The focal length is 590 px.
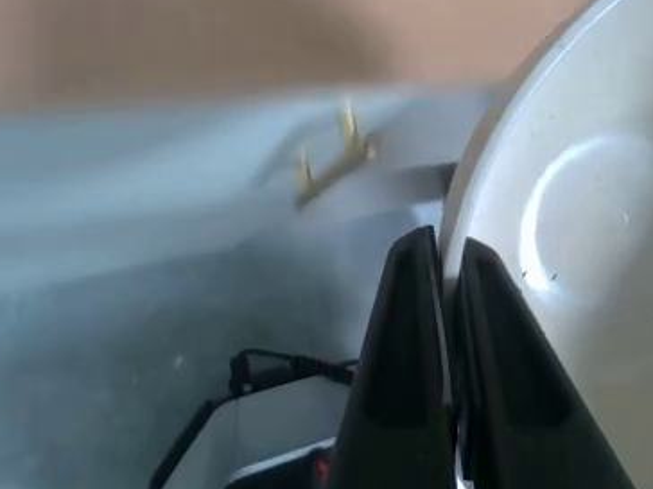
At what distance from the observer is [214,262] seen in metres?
0.95

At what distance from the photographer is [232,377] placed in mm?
902

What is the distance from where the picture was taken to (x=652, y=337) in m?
0.16

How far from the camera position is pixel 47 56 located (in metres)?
0.20

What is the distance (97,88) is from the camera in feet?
0.67

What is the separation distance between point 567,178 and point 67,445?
2.926 ft

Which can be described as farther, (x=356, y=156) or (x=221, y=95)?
(x=356, y=156)

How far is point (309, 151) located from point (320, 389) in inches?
19.98

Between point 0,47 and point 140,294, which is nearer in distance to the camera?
point 0,47

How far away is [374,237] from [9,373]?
592 millimetres

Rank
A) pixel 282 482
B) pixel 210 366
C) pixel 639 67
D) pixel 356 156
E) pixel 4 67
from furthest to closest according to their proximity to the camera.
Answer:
pixel 210 366
pixel 282 482
pixel 356 156
pixel 4 67
pixel 639 67

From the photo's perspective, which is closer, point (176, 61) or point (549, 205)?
point (549, 205)

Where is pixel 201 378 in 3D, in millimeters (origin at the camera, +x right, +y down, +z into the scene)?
(-191, 213, 942)

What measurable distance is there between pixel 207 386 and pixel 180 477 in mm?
222

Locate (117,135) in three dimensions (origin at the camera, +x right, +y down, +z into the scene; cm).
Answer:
(-8.4, -4.5, 25.5)

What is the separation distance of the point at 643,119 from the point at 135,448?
91.0cm

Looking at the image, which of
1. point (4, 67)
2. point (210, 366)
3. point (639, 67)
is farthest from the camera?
point (210, 366)

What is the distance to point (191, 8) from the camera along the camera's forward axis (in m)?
0.22

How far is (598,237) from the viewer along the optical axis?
154 millimetres

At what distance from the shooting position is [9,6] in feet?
0.66

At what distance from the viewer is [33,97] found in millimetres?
198

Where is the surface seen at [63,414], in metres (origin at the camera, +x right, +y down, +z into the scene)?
(-0.369, 0.244, 0.868)

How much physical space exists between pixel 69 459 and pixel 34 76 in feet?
2.65
